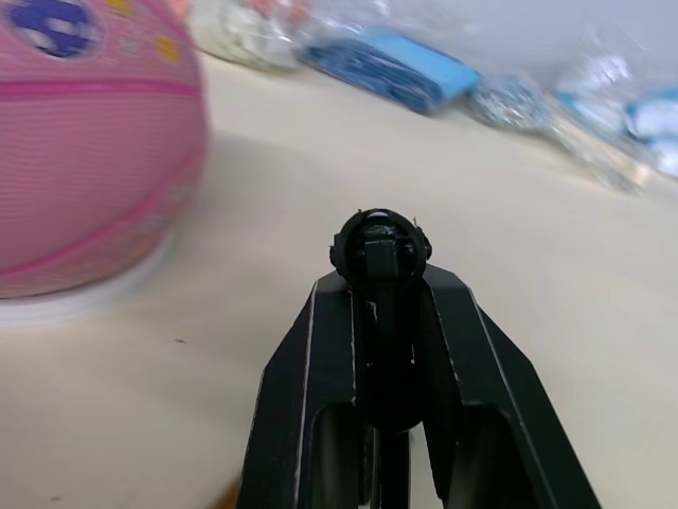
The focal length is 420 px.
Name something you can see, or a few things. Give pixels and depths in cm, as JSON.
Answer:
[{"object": "black fitting", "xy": [381, 248], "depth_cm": 8.0}]

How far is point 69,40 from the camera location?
0.128 meters

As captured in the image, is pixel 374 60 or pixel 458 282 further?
pixel 374 60

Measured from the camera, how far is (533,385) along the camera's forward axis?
0.203ft

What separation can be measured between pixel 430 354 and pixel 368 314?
1.7cm

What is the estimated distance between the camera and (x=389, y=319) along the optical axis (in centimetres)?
7.9

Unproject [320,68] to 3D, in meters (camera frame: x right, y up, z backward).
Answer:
(-0.022, 0.221, -0.503)

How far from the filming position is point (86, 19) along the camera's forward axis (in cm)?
13.2

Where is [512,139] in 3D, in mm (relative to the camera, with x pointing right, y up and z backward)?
(195, 124, -462)

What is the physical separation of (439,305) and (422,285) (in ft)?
0.033

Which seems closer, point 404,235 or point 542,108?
point 404,235

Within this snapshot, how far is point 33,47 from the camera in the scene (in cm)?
12.1

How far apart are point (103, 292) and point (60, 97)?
11.8 centimetres

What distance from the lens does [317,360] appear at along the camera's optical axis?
6.5 centimetres

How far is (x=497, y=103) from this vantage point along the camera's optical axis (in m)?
0.456

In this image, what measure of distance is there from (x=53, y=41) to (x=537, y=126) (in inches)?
18.09

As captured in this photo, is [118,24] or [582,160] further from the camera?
[582,160]

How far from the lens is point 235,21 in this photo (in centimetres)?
48.7
